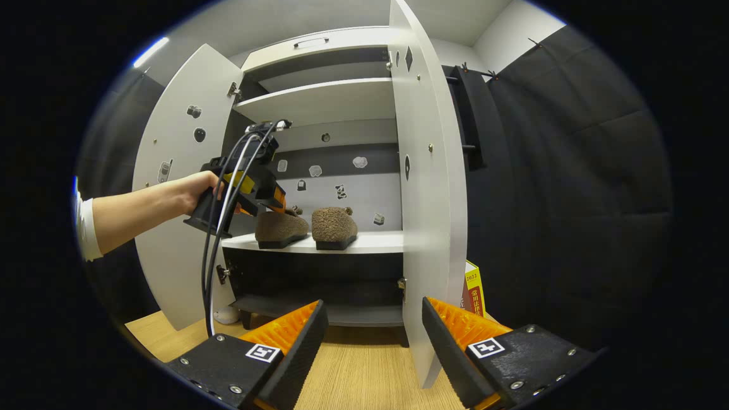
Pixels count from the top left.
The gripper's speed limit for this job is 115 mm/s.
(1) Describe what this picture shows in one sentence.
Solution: A wide-angle view over two orange-and-black gripper fingers shows an open white cabinet with a pair of brown fuzzy shoes on a shelf, while a person's hand holds a black and orange device on the left.
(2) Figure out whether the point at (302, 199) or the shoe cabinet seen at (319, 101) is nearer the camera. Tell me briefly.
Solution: Going with the shoe cabinet seen at (319, 101).
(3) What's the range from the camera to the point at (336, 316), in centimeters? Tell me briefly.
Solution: Maybe 40.6 cm.
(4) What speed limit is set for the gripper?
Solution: The gripper's speed limit is 115 mm/s.
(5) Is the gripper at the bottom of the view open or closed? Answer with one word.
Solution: Open
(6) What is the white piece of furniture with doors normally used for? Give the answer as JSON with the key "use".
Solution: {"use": "storing things"}
